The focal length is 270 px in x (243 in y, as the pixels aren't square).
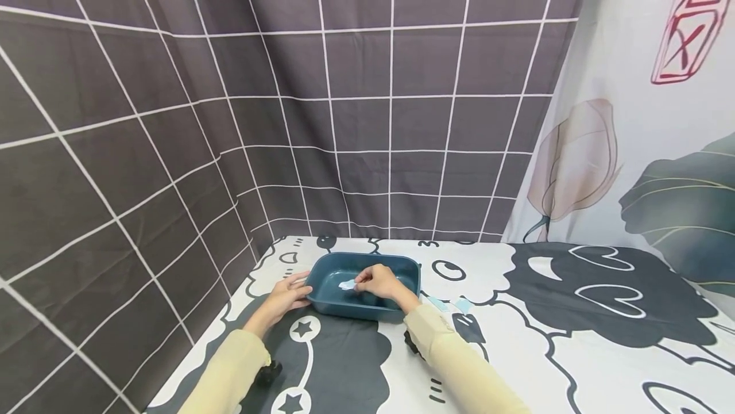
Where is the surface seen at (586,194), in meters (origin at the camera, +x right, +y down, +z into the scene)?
(0.497, -0.032, 0.602)

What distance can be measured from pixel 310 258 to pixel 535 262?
566 mm

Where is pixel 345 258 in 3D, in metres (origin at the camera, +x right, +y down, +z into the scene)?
(-0.047, 0.145, 0.683)

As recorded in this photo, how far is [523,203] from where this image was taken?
2.159 feet

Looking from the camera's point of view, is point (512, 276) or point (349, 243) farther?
point (349, 243)

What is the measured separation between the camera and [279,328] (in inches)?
21.74

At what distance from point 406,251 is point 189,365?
532 millimetres

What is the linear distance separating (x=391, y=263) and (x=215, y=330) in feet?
1.33

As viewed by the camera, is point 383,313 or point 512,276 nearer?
point 383,313

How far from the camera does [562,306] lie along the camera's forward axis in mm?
543

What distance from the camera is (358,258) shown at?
0.69 metres

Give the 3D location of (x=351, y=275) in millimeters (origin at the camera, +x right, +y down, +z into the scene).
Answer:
(-29, 183, 648)

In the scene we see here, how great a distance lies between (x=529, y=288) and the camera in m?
0.59

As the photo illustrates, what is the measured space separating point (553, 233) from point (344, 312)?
56.7 centimetres

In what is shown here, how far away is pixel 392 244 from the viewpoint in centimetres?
77.2

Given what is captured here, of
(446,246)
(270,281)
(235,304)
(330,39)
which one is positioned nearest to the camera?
(330,39)

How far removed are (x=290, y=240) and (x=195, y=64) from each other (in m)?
0.53

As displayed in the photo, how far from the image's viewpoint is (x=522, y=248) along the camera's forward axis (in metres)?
0.71

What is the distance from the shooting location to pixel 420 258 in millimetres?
709

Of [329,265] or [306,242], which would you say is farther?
[306,242]

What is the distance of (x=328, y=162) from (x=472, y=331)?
0.51m

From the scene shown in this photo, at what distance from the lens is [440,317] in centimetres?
41.7

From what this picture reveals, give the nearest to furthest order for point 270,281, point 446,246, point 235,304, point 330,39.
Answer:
point 330,39, point 235,304, point 270,281, point 446,246
